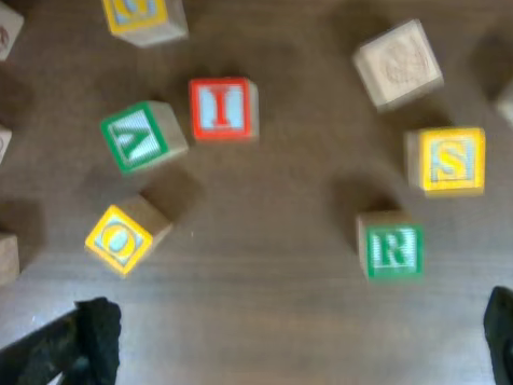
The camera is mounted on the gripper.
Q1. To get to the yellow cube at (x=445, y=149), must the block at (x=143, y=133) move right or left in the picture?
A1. right

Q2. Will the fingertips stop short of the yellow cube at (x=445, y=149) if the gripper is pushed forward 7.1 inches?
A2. nope

